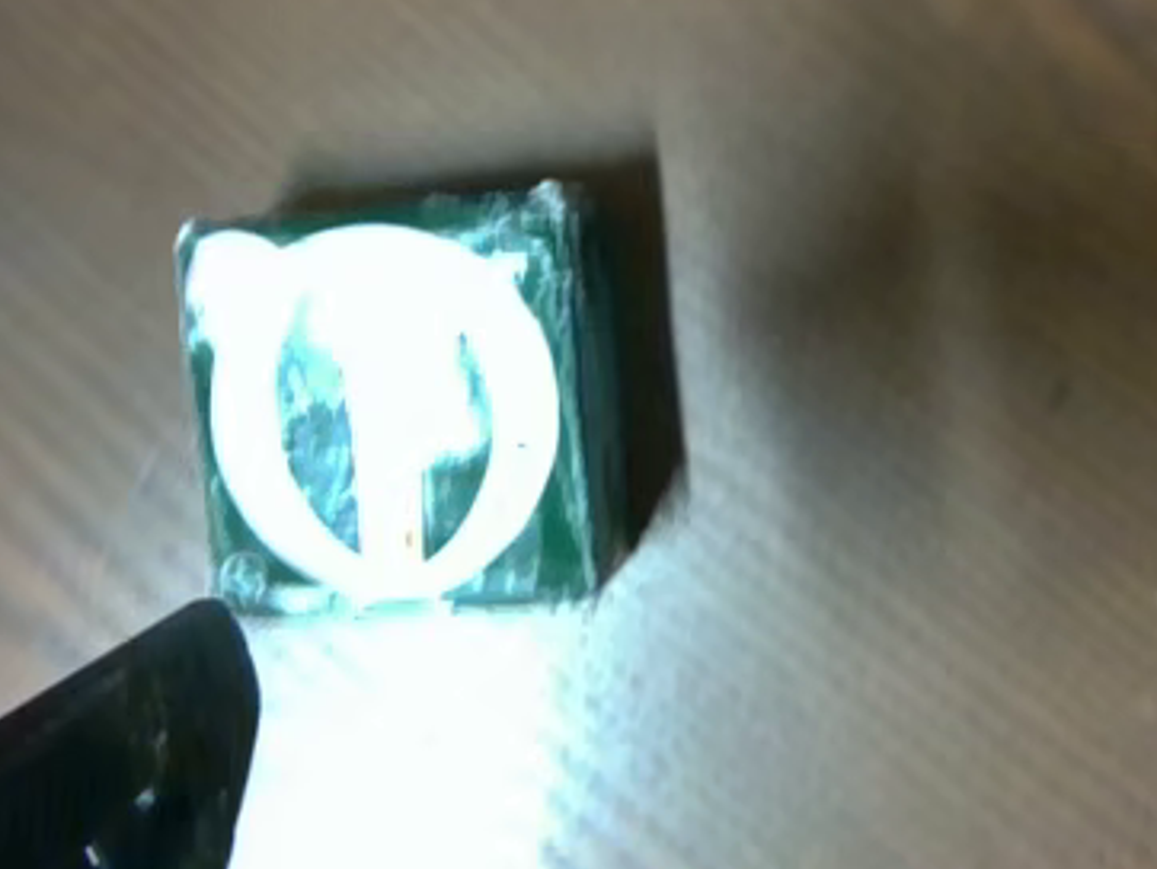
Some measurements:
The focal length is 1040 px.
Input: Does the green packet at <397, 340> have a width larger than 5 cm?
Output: Yep.
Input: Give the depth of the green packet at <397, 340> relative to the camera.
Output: As far as I can tell, the green packet at <397, 340> is 15.4 cm from the camera.
